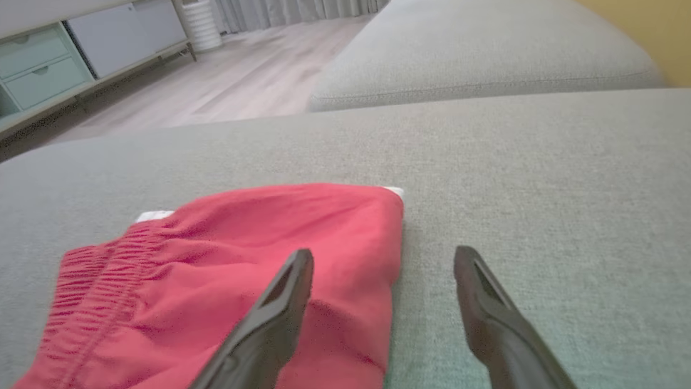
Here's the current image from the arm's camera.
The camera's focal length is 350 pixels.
The spot at (x=569, y=96) appears at a camera distance of 316 mm.
distance from the spot at (x=229, y=301) to the spot at (x=58, y=4) is roughly 2937 mm
Of the spot at (x=276, y=11) and the spot at (x=196, y=283), the more distant from the viewpoint is the spot at (x=276, y=11).
Straight-line distance, the spot at (x=28, y=184) to the spot at (x=569, y=96): 550 mm.
The camera's distance to the spot at (x=246, y=76) comes out to 2233 mm.
The depth of the spot at (x=58, y=4) is 2267 mm.
Of the spot at (x=28, y=184) and the spot at (x=229, y=301), the more distant from the viewpoint is the spot at (x=28, y=184).
distance from the spot at (x=276, y=11) to the spot at (x=246, y=76) is roughly 1773 mm
